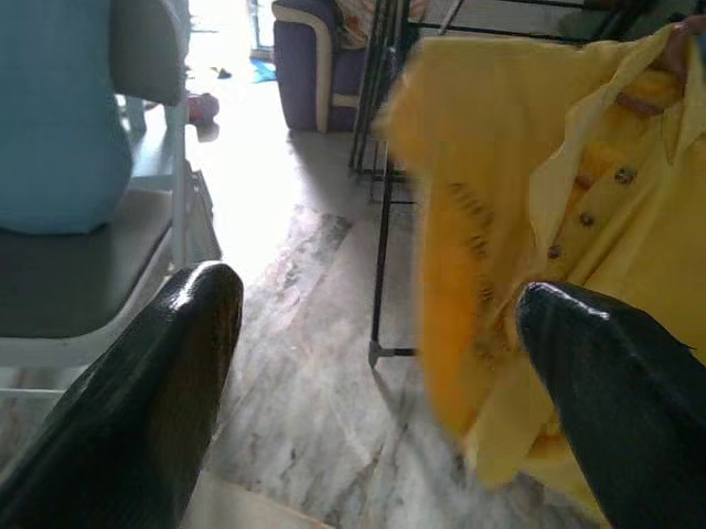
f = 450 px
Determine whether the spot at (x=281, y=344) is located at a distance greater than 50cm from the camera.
Yes.

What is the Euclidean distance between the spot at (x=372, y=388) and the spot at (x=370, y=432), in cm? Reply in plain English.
About 9.6cm.

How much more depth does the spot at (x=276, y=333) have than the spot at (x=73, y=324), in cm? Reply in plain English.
Looks like 50.0cm.

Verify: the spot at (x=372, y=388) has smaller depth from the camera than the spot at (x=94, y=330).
No.

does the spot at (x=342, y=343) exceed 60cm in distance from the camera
Yes.

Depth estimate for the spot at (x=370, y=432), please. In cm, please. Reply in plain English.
Roughly 83.9cm from the viewpoint.

